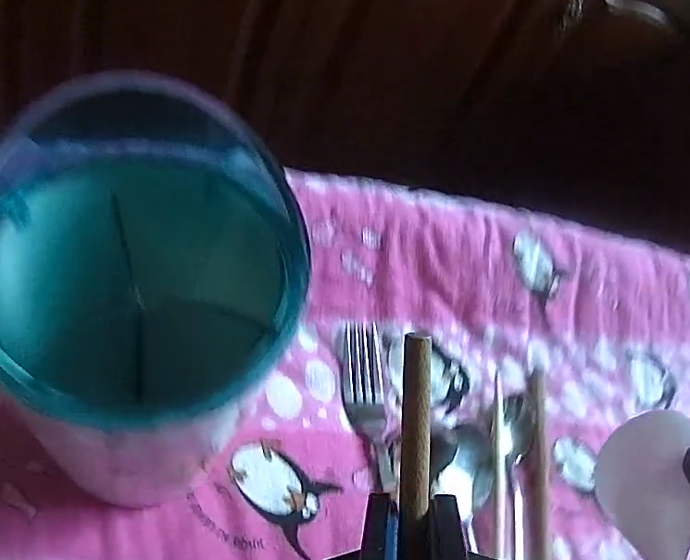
distance from camera to the spot at pixel (282, 176), in cm? 21.0
distance from camera to the spot at pixel (77, 559), in cm? 20.7
distance from camera to the spot at pixel (171, 452), in cm? 17.7
distance from camera to the spot at pixel (36, 276), in cm? 19.0
distance from camera to the spot at pixel (417, 46), in cm? 90.2
distance from camera to the spot at pixel (375, 464), in cm? 28.2
What's the depth of the spot at pixel (183, 135) in this frame, in cm? 20.8
The spot at pixel (171, 452) from the spot at pixel (77, 559), distance, in cm? 9.1
